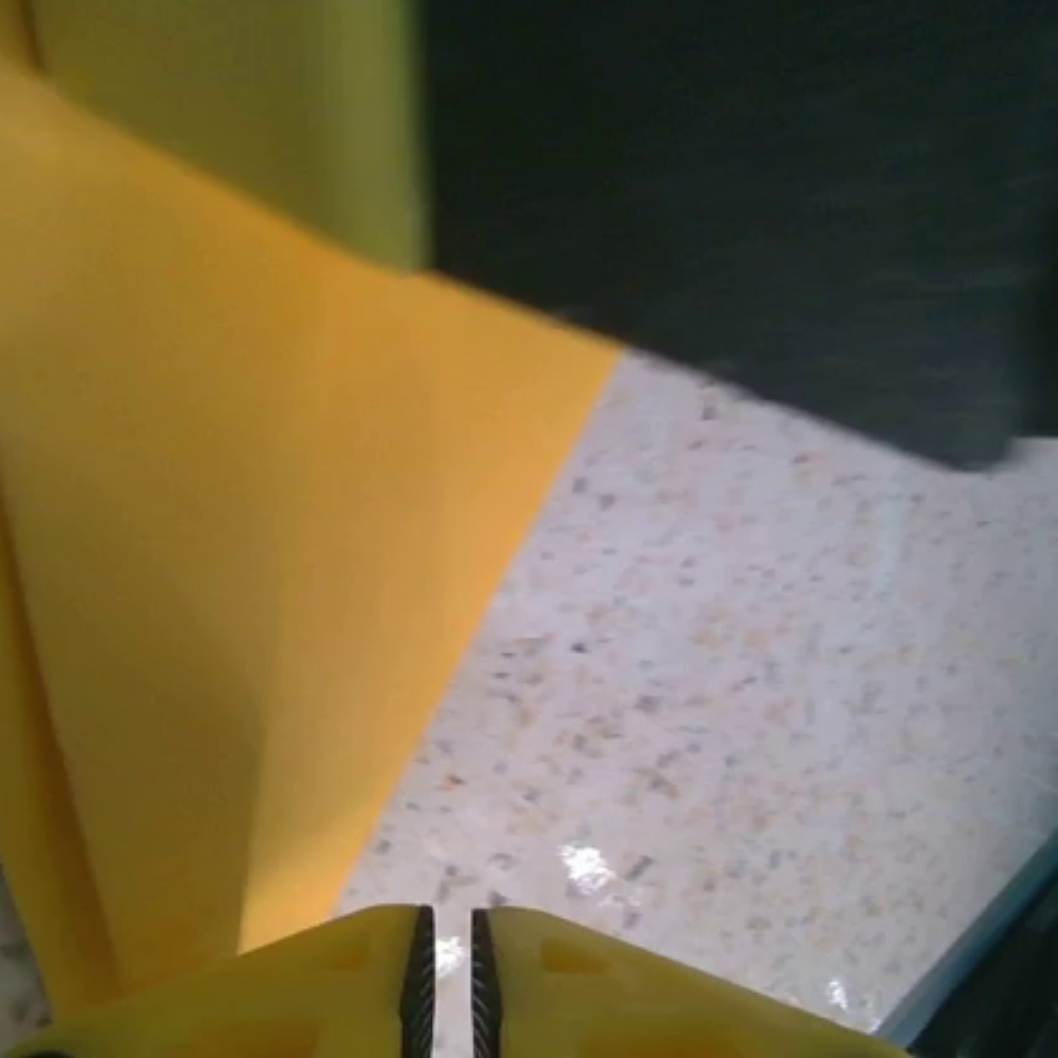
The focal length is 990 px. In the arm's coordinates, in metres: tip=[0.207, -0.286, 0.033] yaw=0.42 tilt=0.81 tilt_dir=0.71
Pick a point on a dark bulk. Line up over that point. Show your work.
Dark bulk: at (770, 188)
Going straight down, the gripper lands at: (306, 861)
Offset right in the image ≈ -0.008 m (measured in the arm's xy plane; from this camera angle, the point appears right of the landing spot)
Offset up in the image ≈ 0.064 m
Image right, in the arm's axes = (cos(yaw), sin(yaw)) = (cos(0.42), sin(0.42)) = (0.913, 0.408)
Image up, in the arm's axes = (-sin(yaw), cos(yaw)) = (-0.408, 0.913)
Move = offset right * image right + offset up * image up = -0.008 * (0.913, 0.408) + 0.064 * (-0.408, 0.913) = (-0.033, 0.055) m
Target = tip + move = (0.207, -0.286) + (-0.033, 0.055) = (0.174, -0.231) m
Distance to move = sqrt((-0.033)^2 + 0.055^2) = 0.064 m
Lined up before the move (within 0.02 m)? 0.064 >= 0.02, so no
